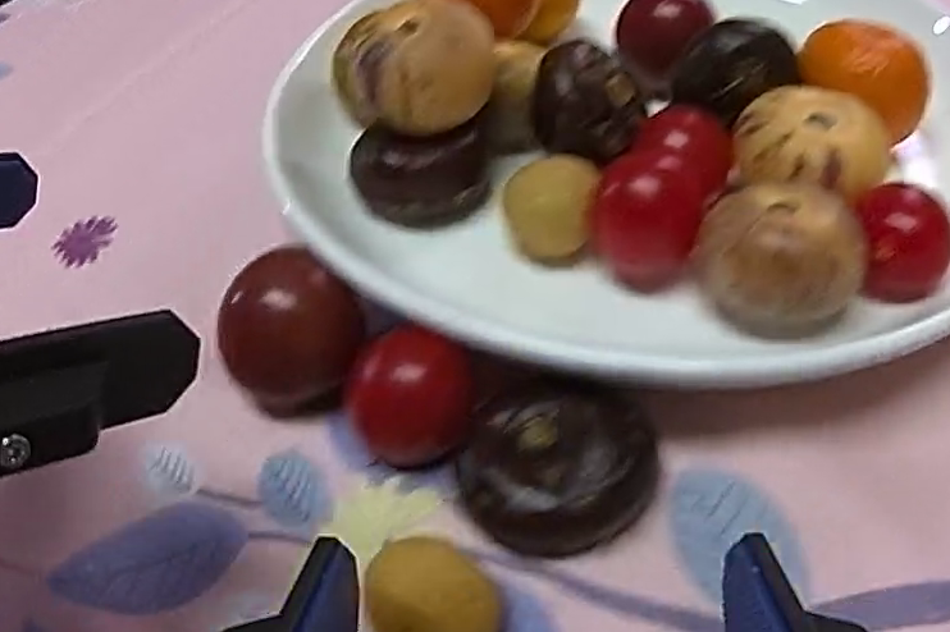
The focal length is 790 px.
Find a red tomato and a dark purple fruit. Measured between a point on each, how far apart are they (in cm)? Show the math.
Red tomato: pixel (412, 397), depth ≈ 17.0 cm
Dark purple fruit: pixel (557, 467), depth ≈ 16.1 cm
Gap in the image plane ≈ 3.4 cm
Depth gap = 17.0 − 16.1 = 0.9 cm
Straight-line distance = √(gap in the image plane² + depth gap²) = √(3.4² + 0.9²) = 3.5 cm
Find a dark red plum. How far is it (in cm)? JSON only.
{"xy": [291, 326], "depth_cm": 17.7}
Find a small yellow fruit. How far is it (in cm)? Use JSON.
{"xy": [432, 601], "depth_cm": 14.2}
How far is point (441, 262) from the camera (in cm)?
22.1
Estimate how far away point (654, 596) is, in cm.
16.1
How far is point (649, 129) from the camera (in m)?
0.218
